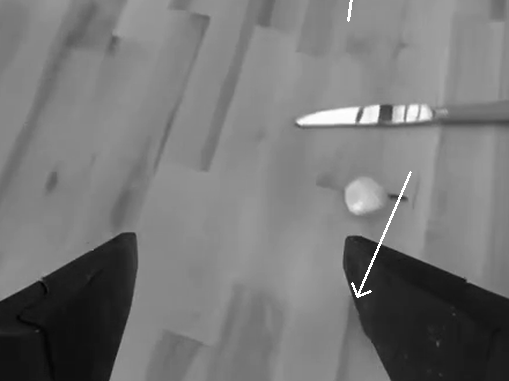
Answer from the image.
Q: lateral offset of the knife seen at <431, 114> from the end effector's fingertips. right: 17.7cm
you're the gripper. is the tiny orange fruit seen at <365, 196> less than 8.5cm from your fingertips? no
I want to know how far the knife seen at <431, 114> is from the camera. approx. 31.4cm
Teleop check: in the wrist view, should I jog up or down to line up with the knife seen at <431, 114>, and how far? up: 0.4cm
